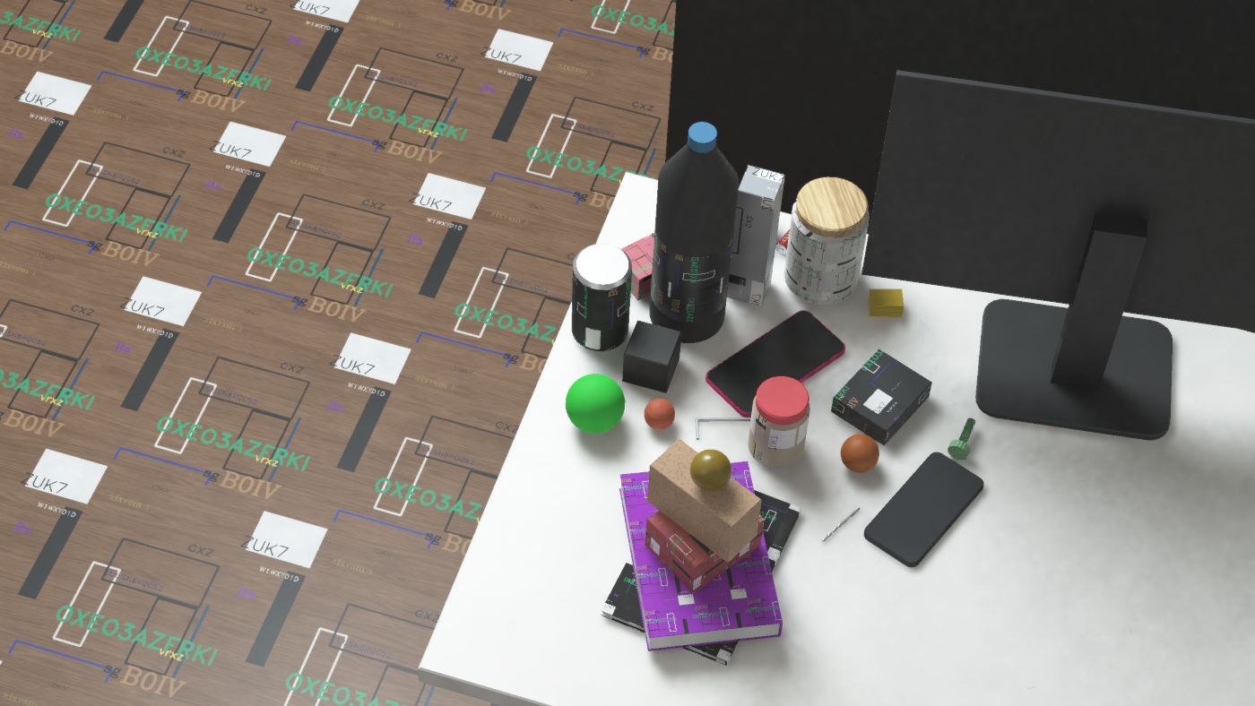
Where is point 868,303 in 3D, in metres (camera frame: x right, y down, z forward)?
(0.282, -0.058, 2.841)

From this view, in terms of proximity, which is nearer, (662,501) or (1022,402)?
(662,501)

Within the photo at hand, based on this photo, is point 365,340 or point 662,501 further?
point 365,340

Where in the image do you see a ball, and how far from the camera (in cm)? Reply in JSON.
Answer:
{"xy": [710, 469], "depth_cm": 245.2}

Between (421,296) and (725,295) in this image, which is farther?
(421,296)

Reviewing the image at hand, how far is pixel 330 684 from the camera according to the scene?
3.472 metres

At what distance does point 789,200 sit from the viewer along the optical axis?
10.721 feet

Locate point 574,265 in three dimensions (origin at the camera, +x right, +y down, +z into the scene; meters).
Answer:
(-0.059, -0.097, 2.708)

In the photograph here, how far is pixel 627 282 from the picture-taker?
2705mm

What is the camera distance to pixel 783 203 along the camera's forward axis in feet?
10.750

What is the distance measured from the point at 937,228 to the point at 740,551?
0.412 m

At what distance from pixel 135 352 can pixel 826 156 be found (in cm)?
124.2

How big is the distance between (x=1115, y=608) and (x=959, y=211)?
0.457 meters

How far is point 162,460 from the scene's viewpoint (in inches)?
145.51

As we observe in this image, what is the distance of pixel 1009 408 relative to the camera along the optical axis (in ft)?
9.004

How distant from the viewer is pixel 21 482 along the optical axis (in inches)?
144.20

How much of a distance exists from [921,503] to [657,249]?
404 millimetres

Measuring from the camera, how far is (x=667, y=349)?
8.939 ft
